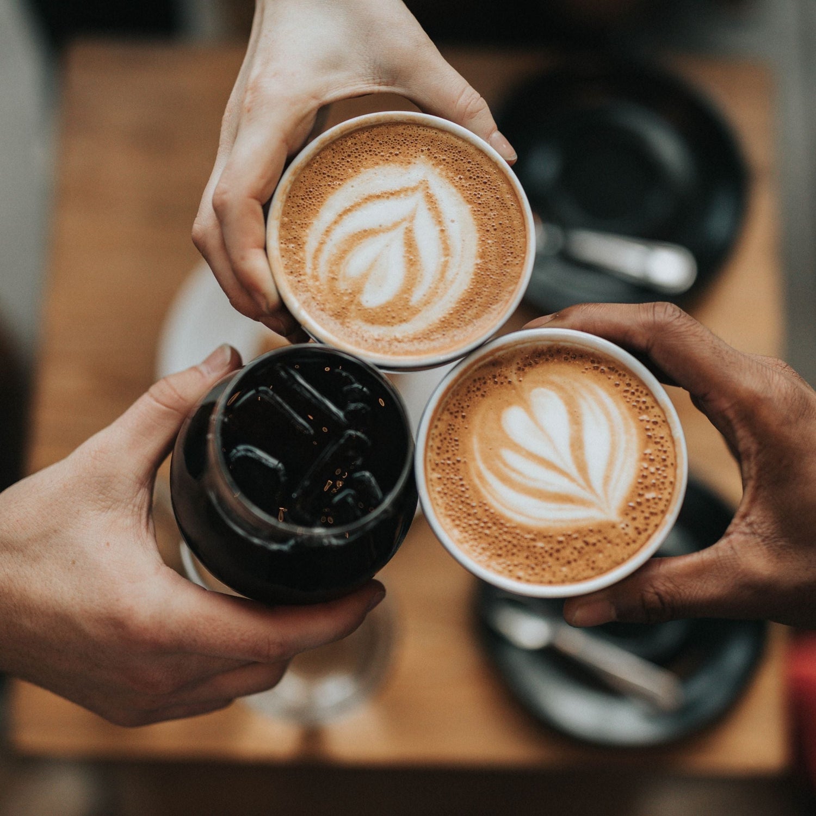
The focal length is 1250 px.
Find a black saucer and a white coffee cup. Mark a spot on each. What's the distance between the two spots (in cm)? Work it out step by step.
Black saucer: at (665, 646), depth ≈ 67.6 cm
White coffee cup: at (542, 342), depth ≈ 51.4 cm
Offset in the image plane ≈ 17.7 cm
Depth offset = 67.6 - 51.4 = 16.2 cm
Total distance = √(offset in the image plane² + depth offset²) = √(17.7² + 16.2²) = 24.0 cm
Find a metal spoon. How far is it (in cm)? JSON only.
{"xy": [587, 654], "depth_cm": 67.4}
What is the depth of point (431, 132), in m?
0.518
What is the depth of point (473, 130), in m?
0.521
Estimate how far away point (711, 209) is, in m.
0.688
